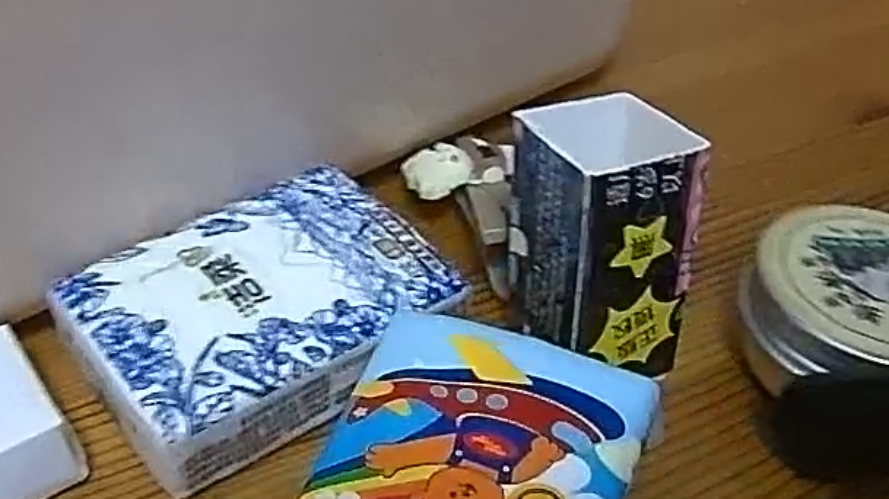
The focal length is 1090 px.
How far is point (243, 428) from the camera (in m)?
0.176
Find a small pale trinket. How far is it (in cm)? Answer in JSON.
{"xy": [459, 172], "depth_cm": 22.9}
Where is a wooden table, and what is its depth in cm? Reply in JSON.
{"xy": [797, 41], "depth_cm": 31.1}
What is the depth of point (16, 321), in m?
0.211
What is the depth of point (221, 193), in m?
0.212
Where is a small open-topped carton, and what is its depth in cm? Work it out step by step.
Position in the image: (615, 240)
Opposite edges: (511, 220), (694, 244)
Size in the image = √((694 - 511)² + (244 - 220)²) = 185 px
Real size ≈ 3.2 cm
Depth = focal length · real size / size in the image = 1090 · 3.2 / 185 = 18.9 cm
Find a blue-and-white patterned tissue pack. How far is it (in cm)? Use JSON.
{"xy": [256, 324], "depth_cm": 18.4}
